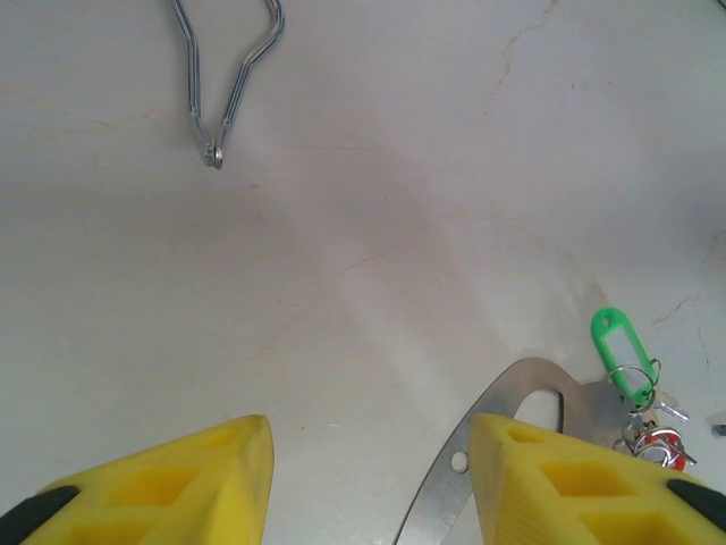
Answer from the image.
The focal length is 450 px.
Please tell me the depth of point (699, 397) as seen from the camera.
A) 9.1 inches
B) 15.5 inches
A)
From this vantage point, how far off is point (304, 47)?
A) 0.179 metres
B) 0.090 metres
A)
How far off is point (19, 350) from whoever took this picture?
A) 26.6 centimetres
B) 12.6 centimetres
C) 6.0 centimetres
B)
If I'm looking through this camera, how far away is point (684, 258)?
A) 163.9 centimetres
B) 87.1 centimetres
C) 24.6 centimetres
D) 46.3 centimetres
C)
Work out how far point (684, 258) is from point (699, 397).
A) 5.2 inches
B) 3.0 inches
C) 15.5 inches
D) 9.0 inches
B)
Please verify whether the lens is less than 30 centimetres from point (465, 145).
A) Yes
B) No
A)
